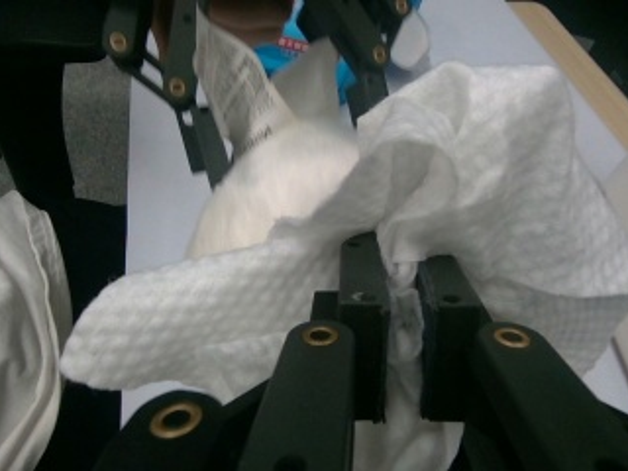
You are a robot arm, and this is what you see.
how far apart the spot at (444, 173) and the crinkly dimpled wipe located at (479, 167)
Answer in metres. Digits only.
0.007
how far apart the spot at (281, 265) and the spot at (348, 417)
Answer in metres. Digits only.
0.048
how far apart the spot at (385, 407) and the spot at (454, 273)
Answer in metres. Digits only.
0.030
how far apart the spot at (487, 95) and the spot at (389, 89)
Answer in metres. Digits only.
0.409
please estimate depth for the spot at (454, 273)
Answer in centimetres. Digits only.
8.4
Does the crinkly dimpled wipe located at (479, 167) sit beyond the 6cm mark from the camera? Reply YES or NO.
YES
